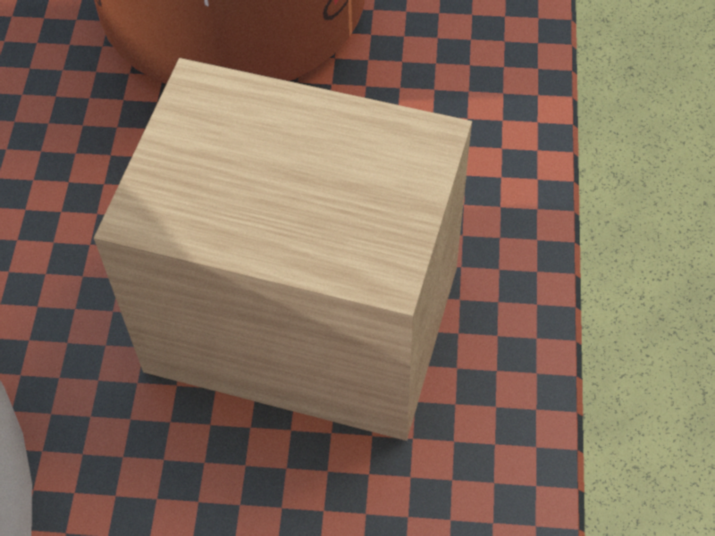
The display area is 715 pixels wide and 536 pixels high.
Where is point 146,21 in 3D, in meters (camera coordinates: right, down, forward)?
(-0.059, -0.069, 0.341)

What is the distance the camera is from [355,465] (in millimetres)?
305

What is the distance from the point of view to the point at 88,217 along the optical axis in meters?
0.345

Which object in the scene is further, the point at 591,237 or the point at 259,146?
the point at 591,237

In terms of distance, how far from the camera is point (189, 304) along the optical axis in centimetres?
27.8

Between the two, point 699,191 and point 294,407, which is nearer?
point 294,407

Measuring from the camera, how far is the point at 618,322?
127.8 cm

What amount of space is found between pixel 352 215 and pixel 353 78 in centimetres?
11.4

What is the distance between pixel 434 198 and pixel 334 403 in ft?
0.208

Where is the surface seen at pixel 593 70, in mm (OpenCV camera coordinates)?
(282, -237, 1458)

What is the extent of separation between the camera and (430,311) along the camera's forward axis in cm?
28.9

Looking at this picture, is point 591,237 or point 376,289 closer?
point 376,289

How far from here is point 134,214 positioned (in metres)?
0.267

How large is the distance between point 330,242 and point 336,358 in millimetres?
32

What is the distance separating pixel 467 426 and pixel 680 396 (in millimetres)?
974

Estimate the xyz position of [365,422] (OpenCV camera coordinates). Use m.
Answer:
(0.002, 0.039, 0.306)

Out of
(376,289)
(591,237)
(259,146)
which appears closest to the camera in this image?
(376,289)

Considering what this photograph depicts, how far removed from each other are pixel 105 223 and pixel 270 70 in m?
0.105

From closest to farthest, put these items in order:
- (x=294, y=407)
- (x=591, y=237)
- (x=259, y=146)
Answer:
(x=259, y=146)
(x=294, y=407)
(x=591, y=237)

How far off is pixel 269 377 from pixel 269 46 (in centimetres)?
10.2

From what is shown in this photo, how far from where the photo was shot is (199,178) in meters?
0.272

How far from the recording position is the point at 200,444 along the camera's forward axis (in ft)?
1.013

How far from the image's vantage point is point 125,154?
1.171 feet
